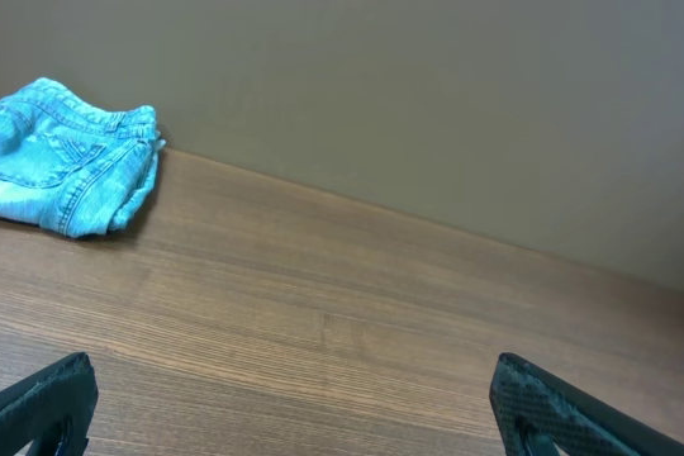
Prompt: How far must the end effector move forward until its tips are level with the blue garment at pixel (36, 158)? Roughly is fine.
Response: 342 millimetres.

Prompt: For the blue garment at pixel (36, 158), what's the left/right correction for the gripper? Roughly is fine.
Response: Left 273 millimetres.

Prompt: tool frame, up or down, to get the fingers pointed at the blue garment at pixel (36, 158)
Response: Down.

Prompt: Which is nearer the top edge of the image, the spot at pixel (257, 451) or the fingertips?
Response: The fingertips.

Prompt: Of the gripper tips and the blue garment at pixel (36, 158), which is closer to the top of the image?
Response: The blue garment at pixel (36, 158).

